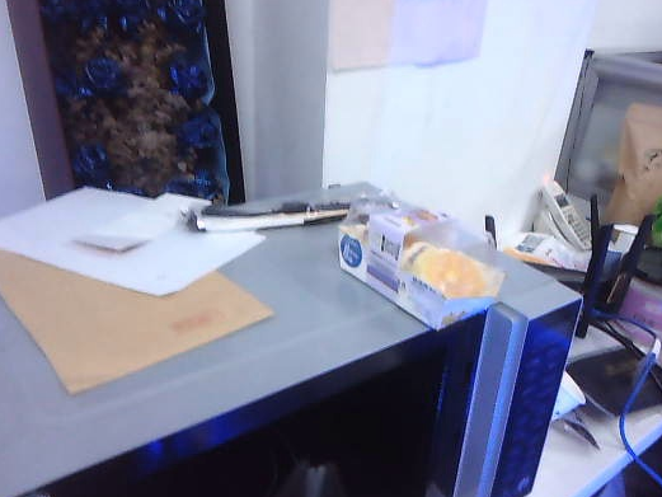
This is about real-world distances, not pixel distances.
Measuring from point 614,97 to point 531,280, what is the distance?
2.911 ft

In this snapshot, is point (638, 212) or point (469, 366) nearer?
point (469, 366)

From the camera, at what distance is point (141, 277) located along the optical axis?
47.0cm

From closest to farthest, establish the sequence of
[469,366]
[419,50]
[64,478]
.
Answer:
[64,478]
[469,366]
[419,50]

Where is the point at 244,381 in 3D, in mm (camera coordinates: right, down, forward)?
(-54, 85, 372)

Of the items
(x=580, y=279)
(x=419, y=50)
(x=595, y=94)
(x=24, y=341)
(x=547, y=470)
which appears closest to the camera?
(x=24, y=341)

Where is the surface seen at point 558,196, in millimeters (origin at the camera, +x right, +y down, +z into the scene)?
(462, -106, 1143)

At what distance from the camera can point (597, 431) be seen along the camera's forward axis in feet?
2.340

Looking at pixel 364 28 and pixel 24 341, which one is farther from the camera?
pixel 364 28

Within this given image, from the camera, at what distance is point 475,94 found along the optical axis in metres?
0.939

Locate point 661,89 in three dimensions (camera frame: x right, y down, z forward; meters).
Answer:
(0.651, -0.313, 1.097)

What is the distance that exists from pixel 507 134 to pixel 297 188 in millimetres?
423

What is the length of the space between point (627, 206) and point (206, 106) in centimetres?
81.2

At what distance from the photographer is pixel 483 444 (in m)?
0.522

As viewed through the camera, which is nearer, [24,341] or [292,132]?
[24,341]

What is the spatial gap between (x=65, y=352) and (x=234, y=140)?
44.1cm

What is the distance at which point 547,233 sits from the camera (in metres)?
1.158

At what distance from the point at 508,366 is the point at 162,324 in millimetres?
280

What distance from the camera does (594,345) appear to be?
31.45 inches

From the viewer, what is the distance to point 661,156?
1.034 metres

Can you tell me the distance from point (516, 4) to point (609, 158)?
502 mm

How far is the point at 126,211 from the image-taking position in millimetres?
577

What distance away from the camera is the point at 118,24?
0.684 metres
